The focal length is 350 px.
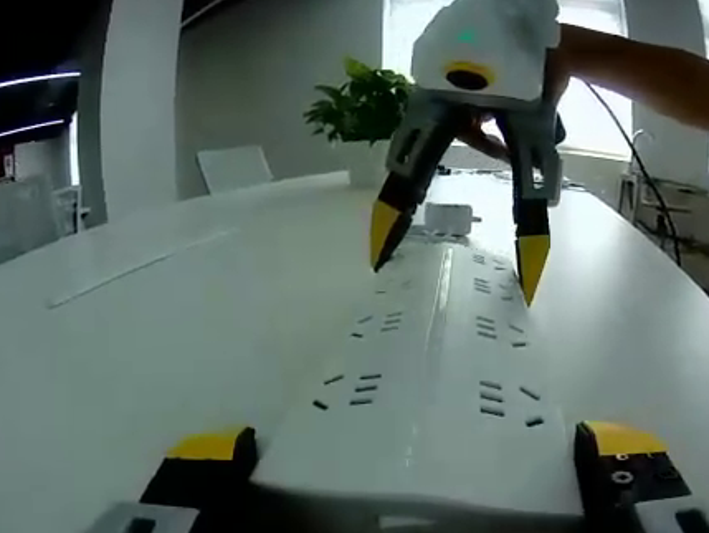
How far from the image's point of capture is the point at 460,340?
135 millimetres

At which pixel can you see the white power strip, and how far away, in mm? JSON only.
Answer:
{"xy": [433, 364], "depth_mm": 116}

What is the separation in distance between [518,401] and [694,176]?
8.618 feet

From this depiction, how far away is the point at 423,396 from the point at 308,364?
0.09m

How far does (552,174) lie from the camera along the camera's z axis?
18.5 cm

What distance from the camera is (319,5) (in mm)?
2190

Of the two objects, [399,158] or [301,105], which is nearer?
[399,158]

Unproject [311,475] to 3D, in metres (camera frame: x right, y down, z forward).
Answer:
(-0.013, 0.052, 0.077)

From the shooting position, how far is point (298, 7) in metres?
2.25

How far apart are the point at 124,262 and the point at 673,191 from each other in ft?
8.62

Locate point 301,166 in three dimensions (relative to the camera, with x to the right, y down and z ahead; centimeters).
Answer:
(-43.1, -78.2, 266.7)

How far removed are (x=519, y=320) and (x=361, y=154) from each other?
81.9cm

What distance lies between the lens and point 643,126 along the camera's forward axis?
1538 mm

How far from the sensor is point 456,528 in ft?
0.21

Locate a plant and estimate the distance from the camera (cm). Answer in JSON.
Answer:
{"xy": [359, 108], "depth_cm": 85.1}

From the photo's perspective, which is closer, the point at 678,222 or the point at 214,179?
the point at 214,179

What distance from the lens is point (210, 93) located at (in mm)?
2831

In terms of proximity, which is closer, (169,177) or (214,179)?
(214,179)

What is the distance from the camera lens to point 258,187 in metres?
1.09
